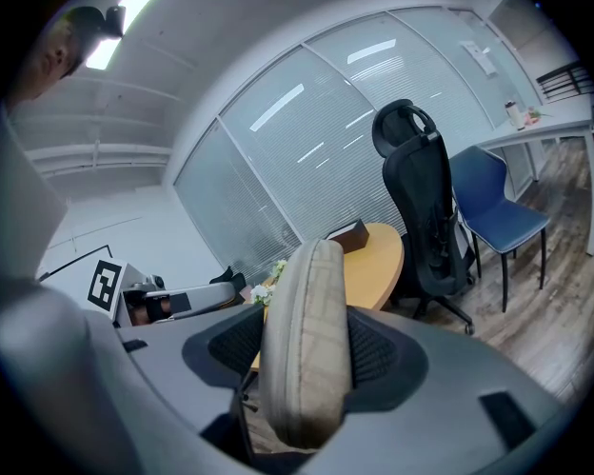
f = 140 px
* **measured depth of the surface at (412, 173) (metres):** 0.353
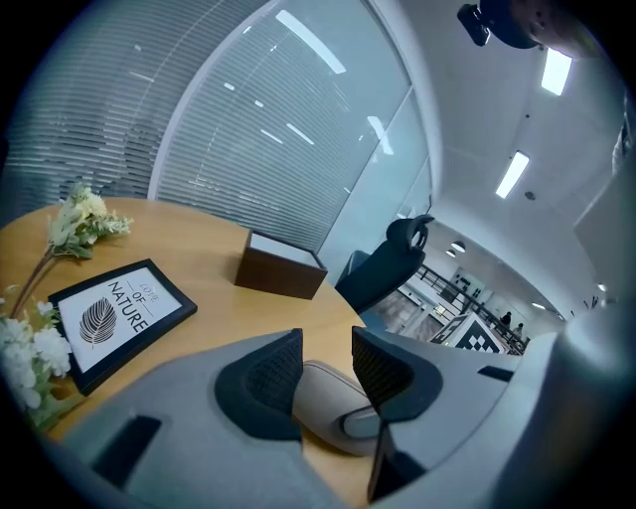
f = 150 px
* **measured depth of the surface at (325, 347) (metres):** 0.270
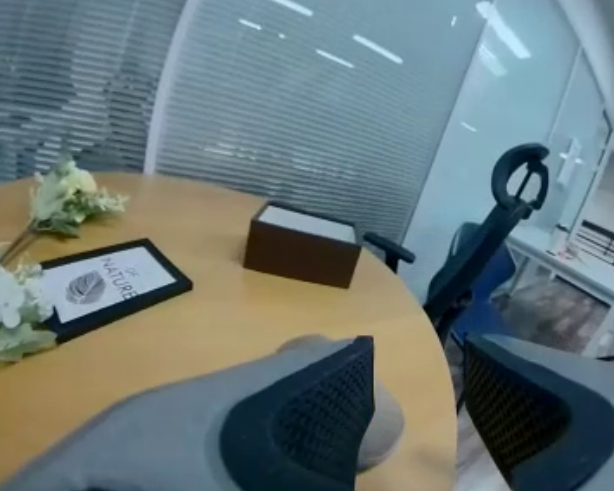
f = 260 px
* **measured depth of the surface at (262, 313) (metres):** 0.411
